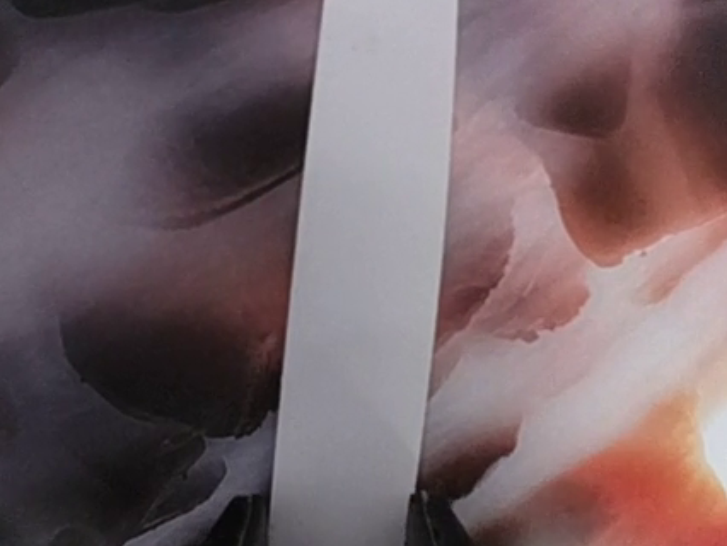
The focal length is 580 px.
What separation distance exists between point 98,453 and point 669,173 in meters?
0.12

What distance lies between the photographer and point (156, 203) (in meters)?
0.10

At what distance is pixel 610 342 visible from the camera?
0.10 m

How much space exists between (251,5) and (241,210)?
3.9 cm

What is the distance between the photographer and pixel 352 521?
9.9cm

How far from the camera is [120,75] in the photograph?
9.9 cm

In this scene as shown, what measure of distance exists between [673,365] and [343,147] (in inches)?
2.94

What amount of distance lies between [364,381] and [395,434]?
11 millimetres

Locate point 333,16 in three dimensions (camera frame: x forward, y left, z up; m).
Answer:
(0.100, 0.005, 0.047)

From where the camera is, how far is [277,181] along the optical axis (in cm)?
9.9

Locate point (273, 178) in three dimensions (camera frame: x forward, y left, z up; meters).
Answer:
(0.099, 0.016, 0.016)

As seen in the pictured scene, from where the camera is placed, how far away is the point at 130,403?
98mm

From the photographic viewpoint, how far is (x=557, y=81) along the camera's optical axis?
0.10 metres

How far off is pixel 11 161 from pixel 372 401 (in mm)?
83

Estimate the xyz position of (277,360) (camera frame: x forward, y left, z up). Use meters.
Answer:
(0.099, 0.015, -0.015)

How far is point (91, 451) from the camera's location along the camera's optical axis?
9.7 centimetres

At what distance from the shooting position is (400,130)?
0.328 ft

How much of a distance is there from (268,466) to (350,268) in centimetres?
3.8
